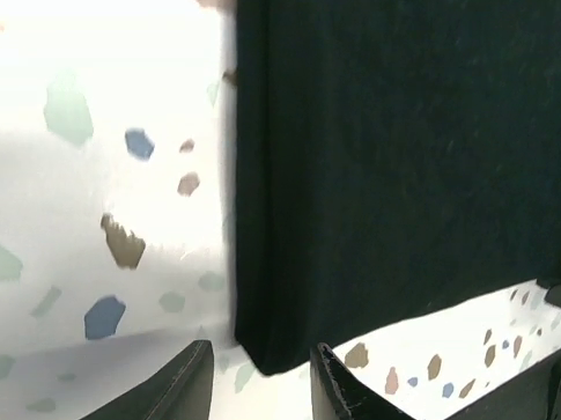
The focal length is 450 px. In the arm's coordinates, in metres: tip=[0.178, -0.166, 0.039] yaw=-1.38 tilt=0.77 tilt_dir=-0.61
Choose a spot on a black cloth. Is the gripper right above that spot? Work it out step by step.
Black cloth: pixel (412, 125)
Going straight down, the gripper lands at: (215, 316)
Gap right in the image ≈ 0.093 m
Gap up in the image ≈ 0.070 m
Image right, in the arm's axes = (cos(yaw), sin(yaw)) = (cos(-1.38), sin(-1.38)) = (0.190, -0.982)
Image up, in the arm's axes = (-sin(yaw), cos(yaw)) = (0.982, 0.190)
Move = gap right * image right + gap up * image up = 0.093 * (0.190, -0.982) + 0.070 * (0.982, 0.190) = (0.086, -0.078) m
Target = tip + move = (0.178, -0.166) + (0.086, -0.078) = (0.264, -0.244) m
Distance to move = sqrt(0.086^2 + (-0.078)^2) = 0.116 m
Lined up (within 0.02 m)? 0.116 >= 0.02, so no
